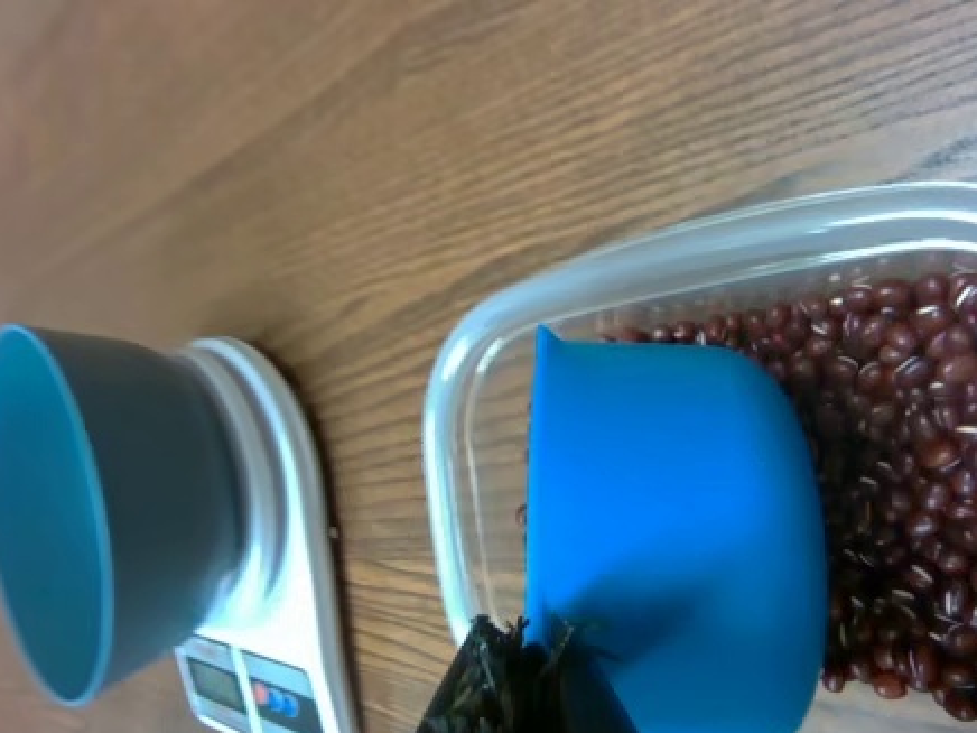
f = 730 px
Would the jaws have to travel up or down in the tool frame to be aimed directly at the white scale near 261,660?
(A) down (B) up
(A) down

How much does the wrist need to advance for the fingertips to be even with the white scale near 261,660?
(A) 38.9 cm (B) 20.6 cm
(B) 20.6 cm

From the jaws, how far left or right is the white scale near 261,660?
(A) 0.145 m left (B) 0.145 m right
(A) 0.145 m left

